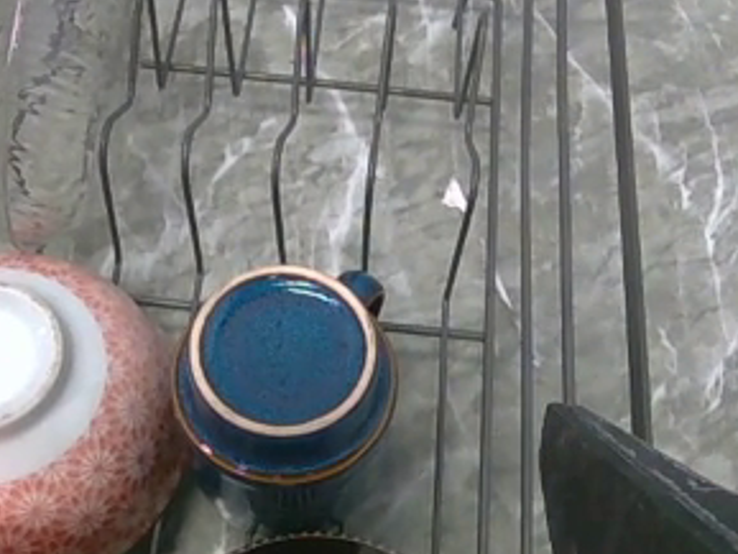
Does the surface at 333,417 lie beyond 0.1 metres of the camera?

yes

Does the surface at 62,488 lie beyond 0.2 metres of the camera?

yes

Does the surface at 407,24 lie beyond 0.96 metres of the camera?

no

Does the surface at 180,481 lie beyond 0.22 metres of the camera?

yes

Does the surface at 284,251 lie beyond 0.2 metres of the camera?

yes

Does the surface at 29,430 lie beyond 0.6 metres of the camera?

no

